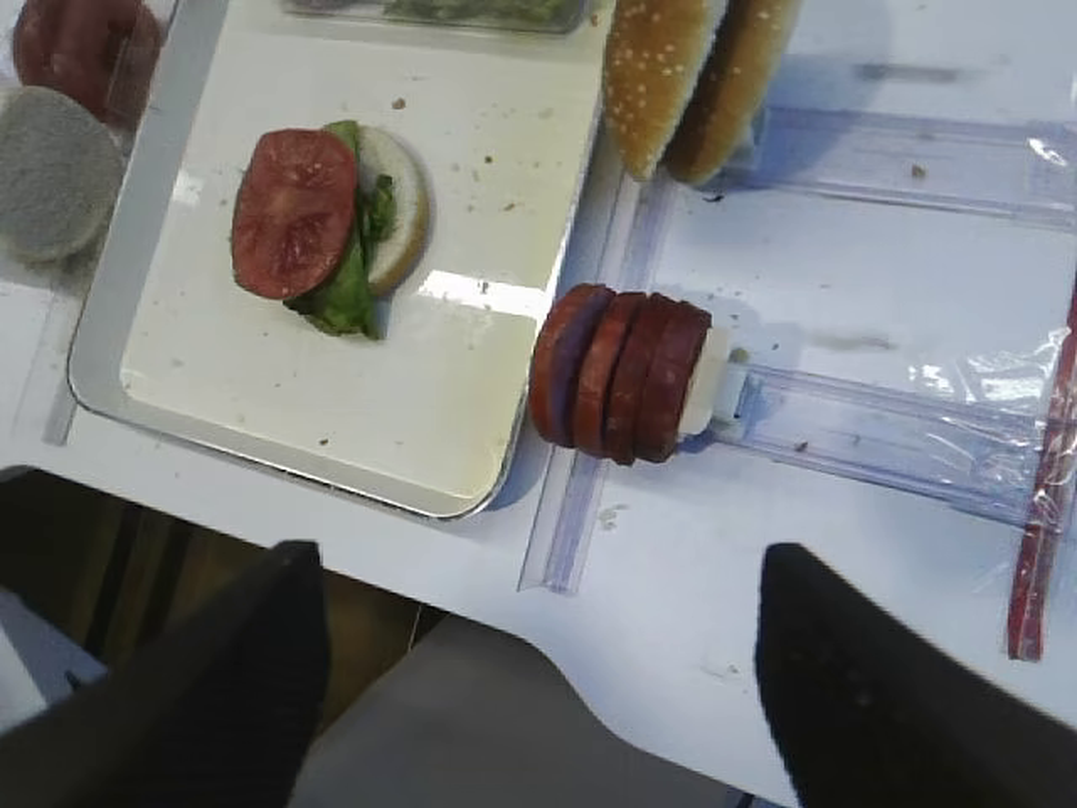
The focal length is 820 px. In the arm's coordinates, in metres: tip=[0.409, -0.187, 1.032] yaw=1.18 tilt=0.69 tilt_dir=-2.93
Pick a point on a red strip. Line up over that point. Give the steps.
Red strip: pixel (1022, 615)
Going straight down, the gripper lands at: (778, 557)
Error right in the image ≈ 0.081 m
Error up in the image ≈ -0.018 m
Image right, in the arm's axes = (cos(yaw), sin(yaw)) = (cos(1.18), sin(1.18)) = (0.381, 0.925)
Image up, in the arm's axes = (-sin(yaw), cos(yaw)) = (-0.925, 0.381)
Move = error right · image right + error up · image up = 0.081 · (0.381, 0.925) + (-0.018) · (-0.925, 0.381) = (0.048, 0.068) m
Goal = tip + move = (0.409, -0.187) + (0.048, 0.068) = (0.457, -0.119) m
Distance to move = √(0.048² + 0.068²) = 0.083 m
Lined up before the move (within 0.02 m)? 0.083 ≥ 0.02, so no
